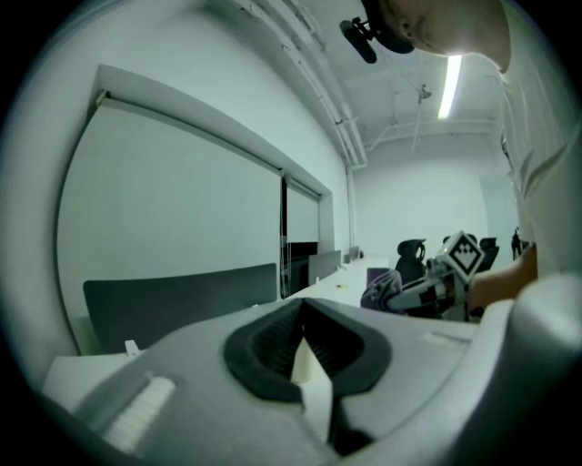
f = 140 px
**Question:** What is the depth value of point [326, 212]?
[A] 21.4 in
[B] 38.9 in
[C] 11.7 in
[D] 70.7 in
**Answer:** D

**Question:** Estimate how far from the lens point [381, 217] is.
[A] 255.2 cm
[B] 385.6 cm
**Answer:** A

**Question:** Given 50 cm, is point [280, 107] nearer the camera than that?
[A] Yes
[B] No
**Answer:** B

